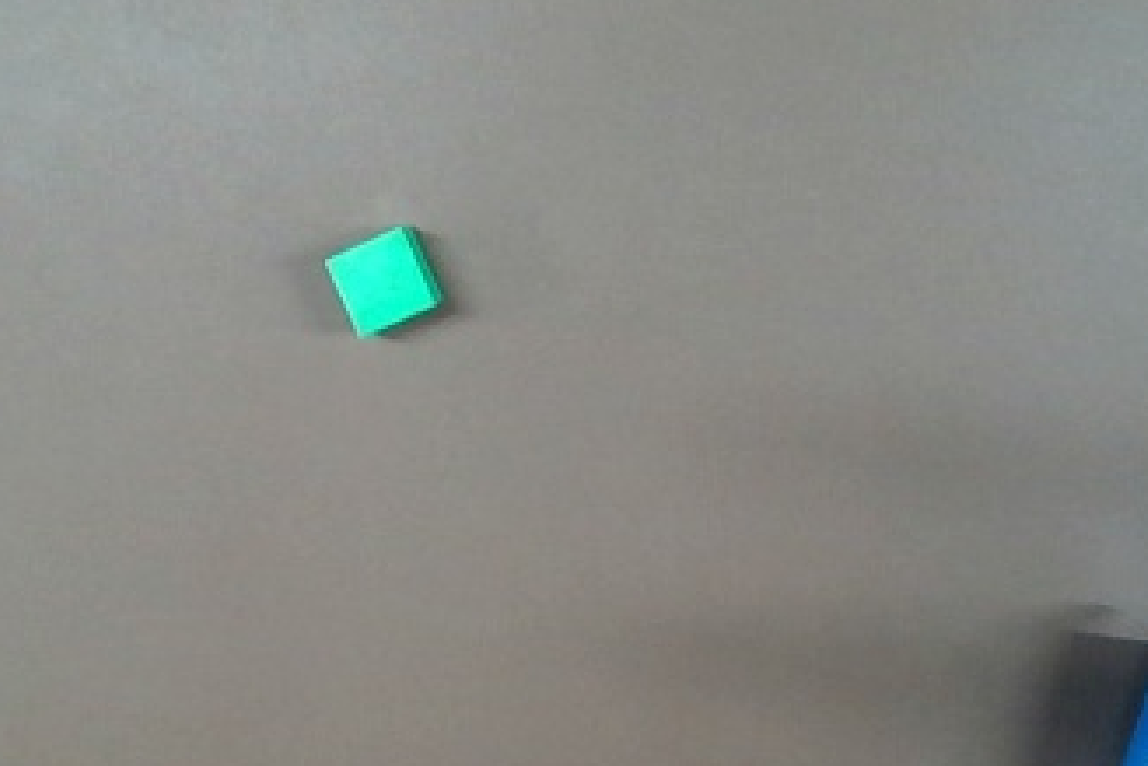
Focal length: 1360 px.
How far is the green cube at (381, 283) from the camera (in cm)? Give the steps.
True size ≈ 3.7 cm
Edge pixels: (344, 300), (427, 263)
Apparent size = √((427 - 344)² + (300 - 263)²) = 91 px
Depth = focal length · true size / apparent size = 1360 · 3.7 / 91 = 55.3 cm
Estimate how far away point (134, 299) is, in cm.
59.0
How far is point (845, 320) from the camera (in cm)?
57.0
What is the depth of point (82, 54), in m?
0.57
